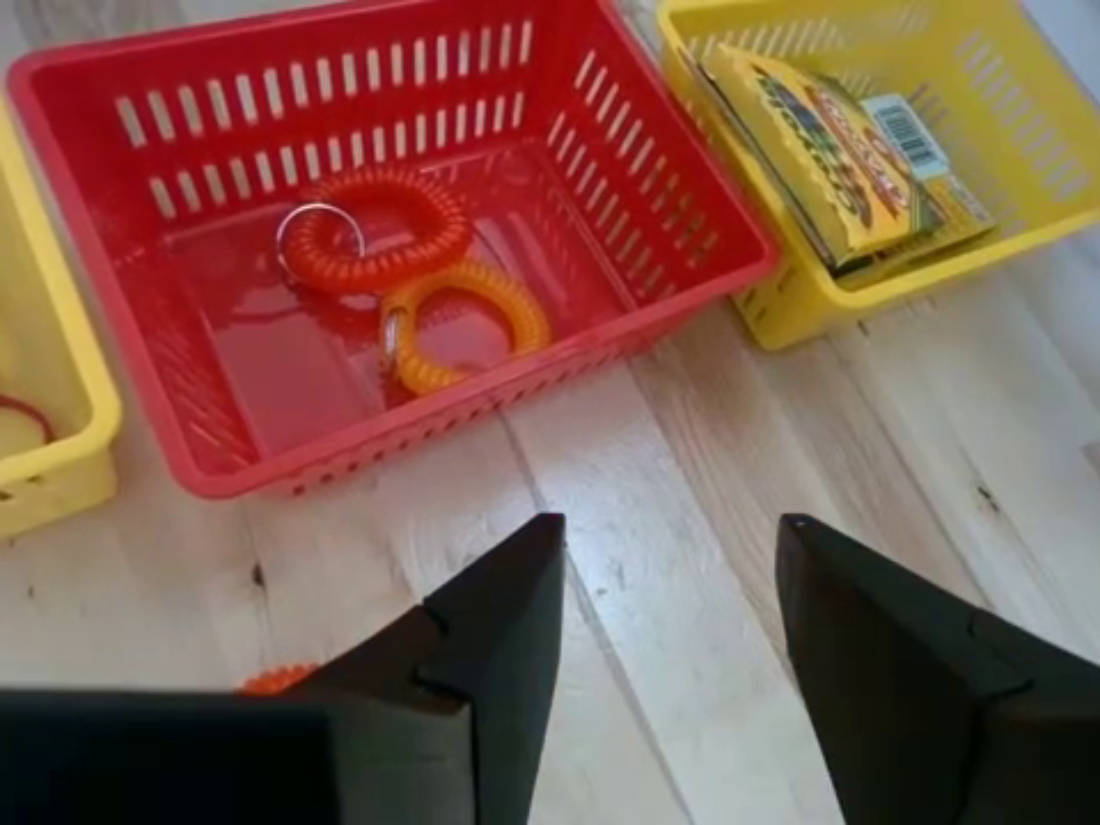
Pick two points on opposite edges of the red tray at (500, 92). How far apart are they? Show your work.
Real size ≈ 15.3 cm
Edges: (101, 302), (654, 68)
Apparent size = sqrt((654 - 101)^2 + (302 - 68)^2) = 600 px
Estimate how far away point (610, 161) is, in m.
0.24
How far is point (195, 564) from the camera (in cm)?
18.5
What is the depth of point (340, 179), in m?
0.23
